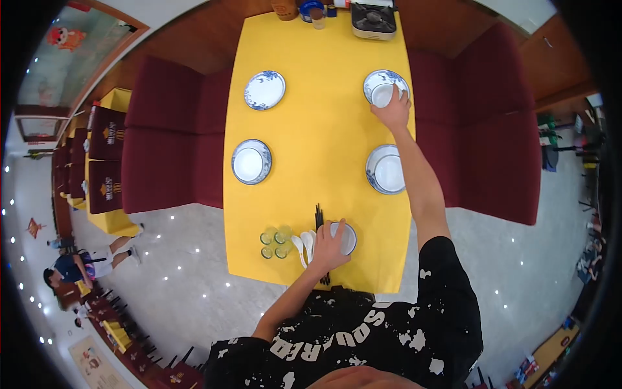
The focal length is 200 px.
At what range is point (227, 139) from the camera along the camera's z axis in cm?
70.0

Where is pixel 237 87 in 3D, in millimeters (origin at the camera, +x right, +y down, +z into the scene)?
(-284, -411, 675)

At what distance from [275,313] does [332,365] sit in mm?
288

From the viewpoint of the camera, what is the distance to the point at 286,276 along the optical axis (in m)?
0.701

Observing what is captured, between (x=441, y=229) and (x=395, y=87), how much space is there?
423 mm

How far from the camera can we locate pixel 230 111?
0.693 meters

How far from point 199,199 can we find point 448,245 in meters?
1.165

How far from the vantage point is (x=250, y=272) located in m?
0.735

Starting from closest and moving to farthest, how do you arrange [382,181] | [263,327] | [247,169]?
[263,327] → [382,181] → [247,169]

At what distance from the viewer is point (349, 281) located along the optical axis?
67.4cm

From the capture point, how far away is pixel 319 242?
1.876 ft

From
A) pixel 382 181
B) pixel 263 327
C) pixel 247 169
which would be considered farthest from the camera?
pixel 247 169

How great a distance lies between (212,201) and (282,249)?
2.046 feet

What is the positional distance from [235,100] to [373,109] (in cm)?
51.0

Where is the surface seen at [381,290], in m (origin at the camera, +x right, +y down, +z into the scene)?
(0.269, 0.363, 0.646)

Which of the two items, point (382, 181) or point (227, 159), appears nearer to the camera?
point (382, 181)

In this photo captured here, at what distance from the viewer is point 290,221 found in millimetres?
685

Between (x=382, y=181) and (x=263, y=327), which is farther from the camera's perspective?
(x=382, y=181)

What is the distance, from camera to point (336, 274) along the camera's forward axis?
68.0 cm

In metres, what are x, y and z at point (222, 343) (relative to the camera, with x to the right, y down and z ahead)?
(-0.181, 0.316, 0.299)

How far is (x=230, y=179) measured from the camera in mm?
719

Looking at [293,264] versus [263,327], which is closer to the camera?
[263,327]

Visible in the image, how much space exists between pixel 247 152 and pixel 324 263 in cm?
42.9
